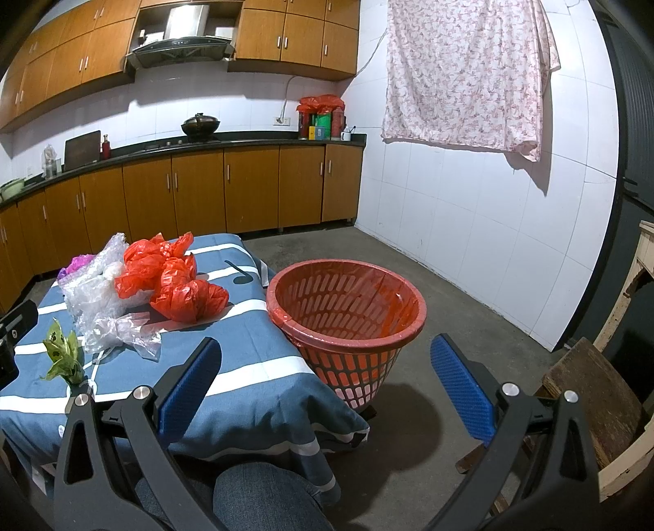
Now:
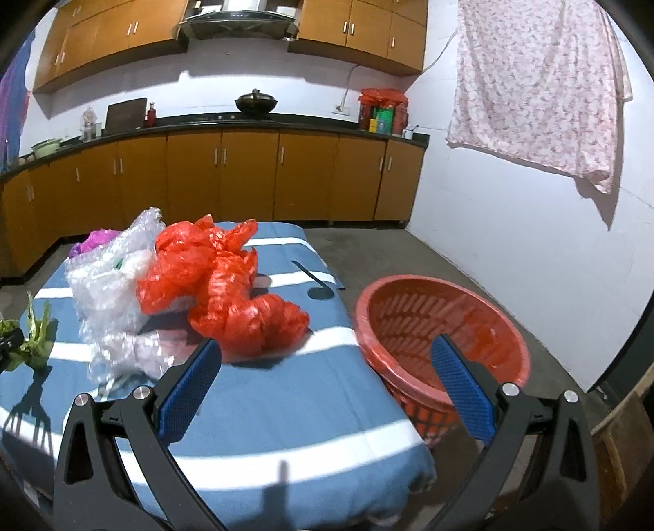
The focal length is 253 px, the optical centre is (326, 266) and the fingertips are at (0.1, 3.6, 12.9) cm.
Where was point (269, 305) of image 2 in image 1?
[197, 285]
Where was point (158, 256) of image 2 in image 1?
[127, 264]
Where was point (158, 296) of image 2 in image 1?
[129, 286]
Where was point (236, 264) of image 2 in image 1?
[178, 264]
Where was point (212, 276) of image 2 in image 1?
[163, 273]
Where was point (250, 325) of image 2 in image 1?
[185, 299]
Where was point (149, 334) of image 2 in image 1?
[124, 316]
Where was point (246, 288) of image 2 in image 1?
[186, 279]
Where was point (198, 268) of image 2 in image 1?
[153, 268]
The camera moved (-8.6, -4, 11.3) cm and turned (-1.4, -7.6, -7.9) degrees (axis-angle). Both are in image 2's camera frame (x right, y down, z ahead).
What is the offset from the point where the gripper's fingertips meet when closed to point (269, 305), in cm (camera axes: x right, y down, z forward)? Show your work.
In image 1: (197, 285)
Lens distortion: small
Corrected for the turn = (197, 285) rotated by (1.4, 7.6, 7.9) degrees = (236, 263)
Shift in y = 263 − 305 = -42 px
Pixels from centre = 263 − 266 = -3 px
Depth = (focal length × move down − pixels from centre × move ahead) / shift = (253 × (-4) − (-3) × 11.3) / (-42) = (-1012 − (-33.9)) / (-42) = -978.1 / (-42) = 23.3 cm
Right of the camera ≈ -5.4 cm
Down from the camera ≈ 3.7 cm
Offset = (right, down, depth) − fingertips = (-5.4, 3.7, 23.3) − (0.1, 3.6, 12.9) = (-5.5, 0.1, 10.4) cm
Between the fingers? no
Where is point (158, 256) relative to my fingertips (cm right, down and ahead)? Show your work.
In image 1: (127, 264)
Lens distortion: too large to triangulate
Depth by eye ≈ 22.9 cm
Right of the camera ≈ -18.2 cm
Down from the camera ≈ -1.0 cm
Offset = (right, down, depth) − fingertips = (-18.2, -1.0, 22.9) − (0.1, 3.6, 12.9) = (-18.3, -4.6, 10.0) cm
Between the fingers? no
